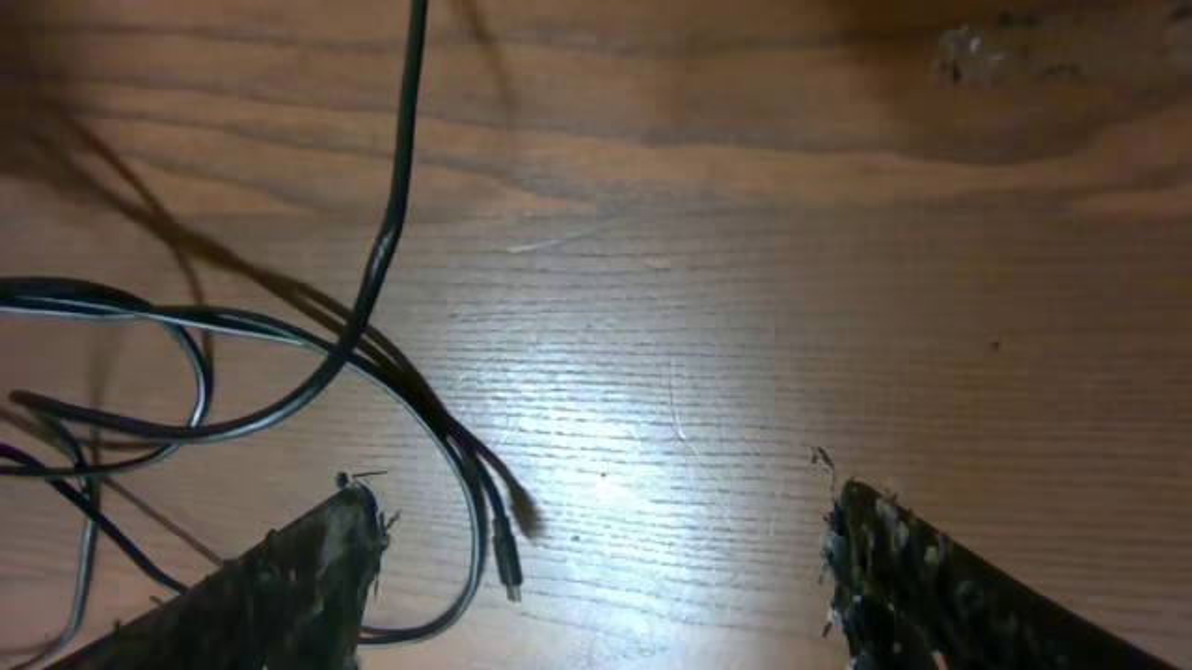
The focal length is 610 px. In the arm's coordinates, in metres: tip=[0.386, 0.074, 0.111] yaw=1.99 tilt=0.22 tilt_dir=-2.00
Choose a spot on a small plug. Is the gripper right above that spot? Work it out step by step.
Small plug: pixel (503, 533)
Spot straight below the gripper: (642, 343)
Offset right in the picture ≈ -0.054 m
Offset up in the picture ≈ -0.083 m
Picture right, in the arm's axes = (cos(yaw), sin(yaw)) = (cos(1.99), sin(1.99)) = (-0.407, 0.913)
Picture up, in the arm's axes = (-sin(yaw), cos(yaw)) = (-0.913, -0.407)
Move = offset right * picture right + offset up * picture up = -0.054 * (-0.407, 0.913) + (-0.083) * (-0.913, -0.407) = (0.098, -0.016) m
New position = tip + move = (0.386, 0.074) + (0.098, -0.016) = (0.484, 0.058) m
Distance to move = sqrt(0.098^2 + (-0.016)^2) = 0.099 m
Lined up (within 0.02 m)? 0.099 >= 0.02, so no
